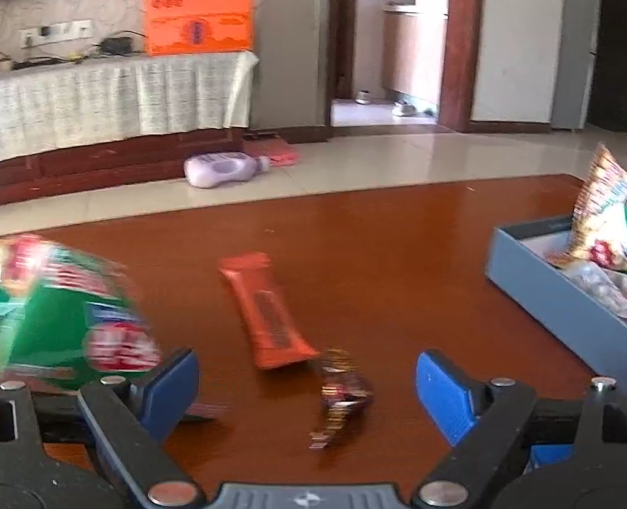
Does the floor at (310, 163) sit beyond the 100 cm mark from the camera? yep
does the white cloth at (95, 104) sit closer to the lens than the dark wrapped candy at (340, 394) does nope
The orange carton at (196, 6) is how far from the camera? roughly 150.3 cm
Camera-wise, the orange bar at (265, 310) or the brown table at (409, 246), which is closer? the orange bar
What's the length of the vector from the orange carton at (196, 6) to the dark wrapped candy at (340, 394)? roughly 169.1 cm
Tell me whether the point at (386, 89) is closer to the camera than the blue box at (556, 300). nope
For the green snack bag at (65, 313) and the point at (81, 430), how much farther from the camera is the first? roughly 7.7 cm
Distance of the point at (57, 143) from the lens? roughly 156.0 cm
